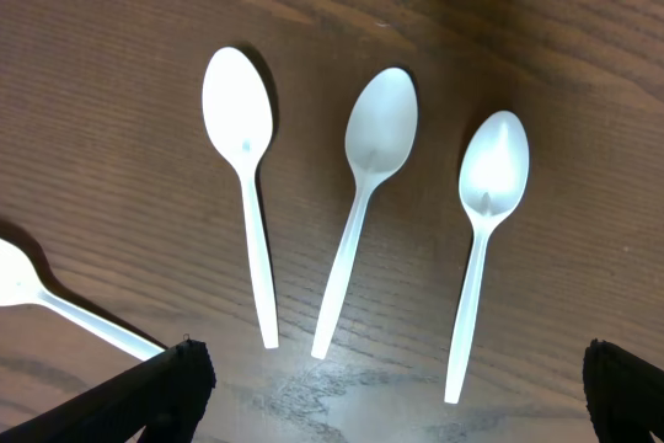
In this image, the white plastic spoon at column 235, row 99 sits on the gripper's left.
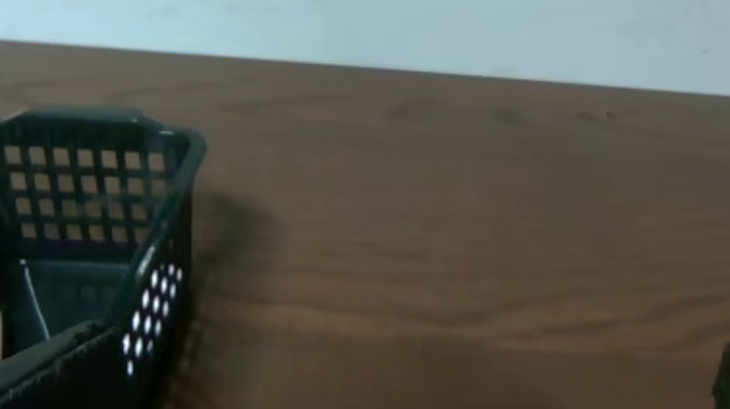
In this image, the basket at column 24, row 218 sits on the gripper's left.
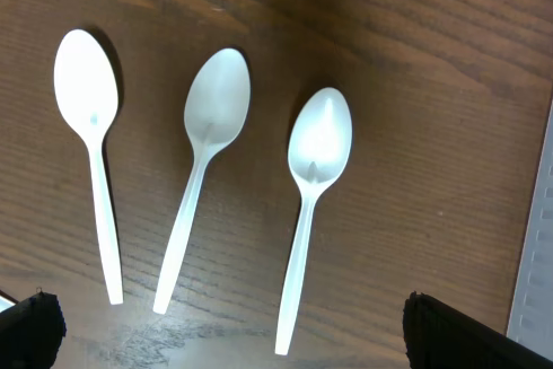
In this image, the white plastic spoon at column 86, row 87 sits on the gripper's left.
